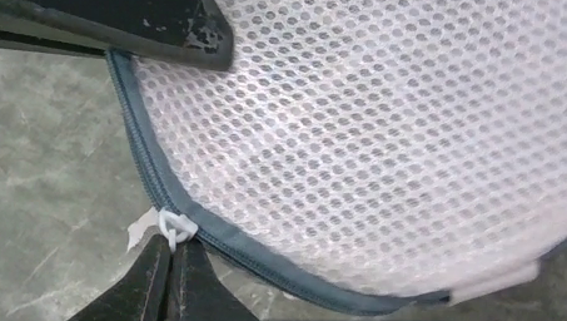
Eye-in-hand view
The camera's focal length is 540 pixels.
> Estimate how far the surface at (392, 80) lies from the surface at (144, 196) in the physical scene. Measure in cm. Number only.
16.8
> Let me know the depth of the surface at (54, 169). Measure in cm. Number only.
29.7
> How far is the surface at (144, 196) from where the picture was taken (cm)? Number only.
28.8
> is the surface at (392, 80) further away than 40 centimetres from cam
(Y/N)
N
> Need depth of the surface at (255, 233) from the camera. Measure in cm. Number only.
15.0
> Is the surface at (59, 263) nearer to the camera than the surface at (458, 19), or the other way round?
surface at (458, 19)
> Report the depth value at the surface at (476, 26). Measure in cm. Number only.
16.9
